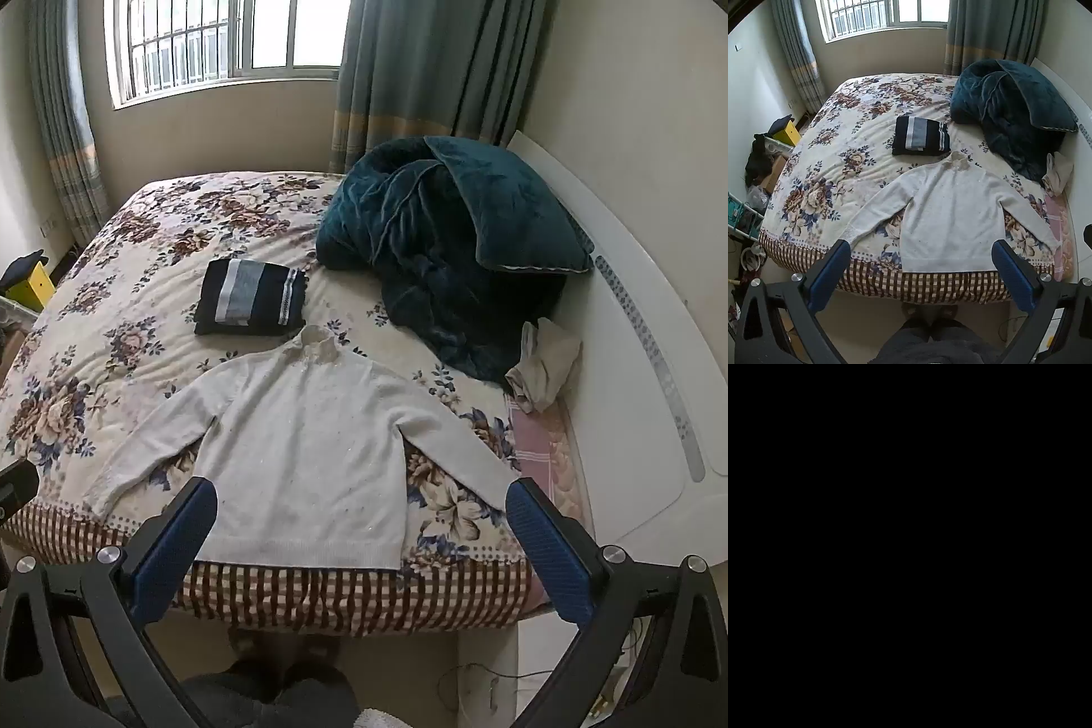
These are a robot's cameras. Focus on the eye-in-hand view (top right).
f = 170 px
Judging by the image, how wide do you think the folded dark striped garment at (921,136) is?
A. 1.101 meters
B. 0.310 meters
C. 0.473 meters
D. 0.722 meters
B.
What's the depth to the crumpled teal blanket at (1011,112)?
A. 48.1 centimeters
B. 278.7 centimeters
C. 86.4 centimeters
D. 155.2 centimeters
C.
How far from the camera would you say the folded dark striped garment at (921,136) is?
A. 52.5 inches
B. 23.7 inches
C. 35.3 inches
C.
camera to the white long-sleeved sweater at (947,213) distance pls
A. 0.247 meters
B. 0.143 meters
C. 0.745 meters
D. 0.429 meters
C.
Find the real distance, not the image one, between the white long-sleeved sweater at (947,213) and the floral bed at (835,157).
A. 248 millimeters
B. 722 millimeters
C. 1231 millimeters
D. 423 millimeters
B.
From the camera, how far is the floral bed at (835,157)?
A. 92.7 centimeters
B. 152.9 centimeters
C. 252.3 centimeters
A.
